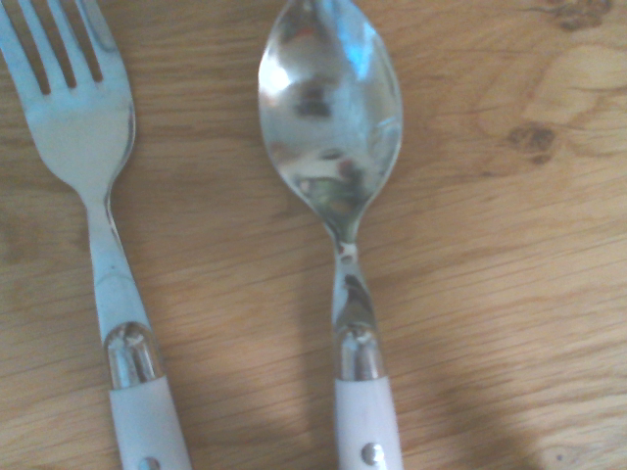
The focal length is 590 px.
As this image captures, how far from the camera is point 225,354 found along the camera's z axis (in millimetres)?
142

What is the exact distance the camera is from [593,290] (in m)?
0.148

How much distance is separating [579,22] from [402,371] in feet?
0.316

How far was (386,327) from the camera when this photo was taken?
0.145m

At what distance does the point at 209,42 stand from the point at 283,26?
0.020 m

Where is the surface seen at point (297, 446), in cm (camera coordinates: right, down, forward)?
(-0.4, 5.2, 14.3)

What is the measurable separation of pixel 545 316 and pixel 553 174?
0.035m

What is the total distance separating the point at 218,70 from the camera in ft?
0.466

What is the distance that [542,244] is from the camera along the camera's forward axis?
0.147 meters

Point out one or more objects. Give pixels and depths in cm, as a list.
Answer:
- wooden countertop (490, 295): 14.6 cm

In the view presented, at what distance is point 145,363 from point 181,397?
0.015m

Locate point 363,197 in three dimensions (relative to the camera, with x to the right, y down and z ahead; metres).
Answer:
(0.011, -0.007, 0.138)

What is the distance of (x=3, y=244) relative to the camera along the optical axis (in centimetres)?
14.0

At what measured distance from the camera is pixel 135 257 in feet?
0.463

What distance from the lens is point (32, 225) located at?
14.0cm
